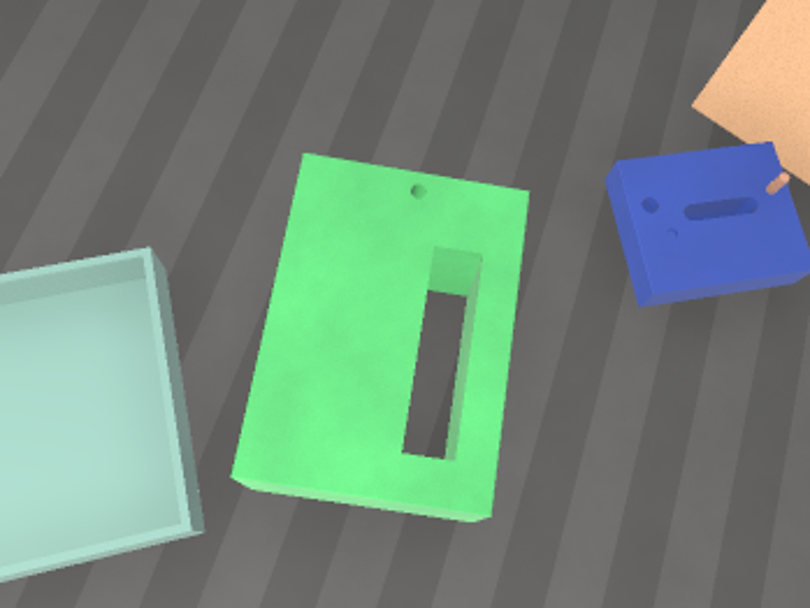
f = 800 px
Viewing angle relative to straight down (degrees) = 18
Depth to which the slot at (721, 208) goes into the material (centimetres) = 2.0
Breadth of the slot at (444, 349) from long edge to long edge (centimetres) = 2.7
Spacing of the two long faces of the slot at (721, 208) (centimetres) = 1.1
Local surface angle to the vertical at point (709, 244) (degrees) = 90
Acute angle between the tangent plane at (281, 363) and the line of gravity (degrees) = 90
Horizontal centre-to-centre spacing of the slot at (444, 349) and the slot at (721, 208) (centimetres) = 20.8
